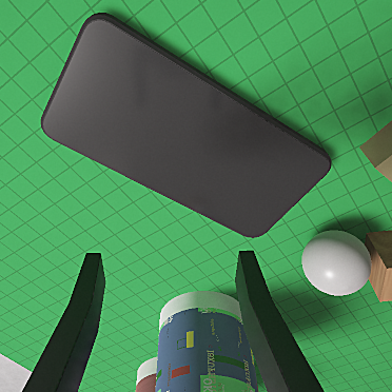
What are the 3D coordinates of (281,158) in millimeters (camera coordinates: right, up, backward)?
(47, 20, -211)

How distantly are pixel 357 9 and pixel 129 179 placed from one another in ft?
0.474

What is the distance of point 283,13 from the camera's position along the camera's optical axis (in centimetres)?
17.4

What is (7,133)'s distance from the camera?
0.206 metres

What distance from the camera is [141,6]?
170 mm

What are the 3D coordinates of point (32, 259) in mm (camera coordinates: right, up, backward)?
(-117, -46, -266)

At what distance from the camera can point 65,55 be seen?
0.596 feet

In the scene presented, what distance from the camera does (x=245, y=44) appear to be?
18.2cm

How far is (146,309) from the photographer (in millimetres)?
301

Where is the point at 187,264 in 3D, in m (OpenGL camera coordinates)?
(-0.006, -0.049, -0.272)

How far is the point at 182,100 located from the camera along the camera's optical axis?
18.9cm

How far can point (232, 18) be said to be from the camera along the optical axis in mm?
175

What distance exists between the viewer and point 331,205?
24.2 cm
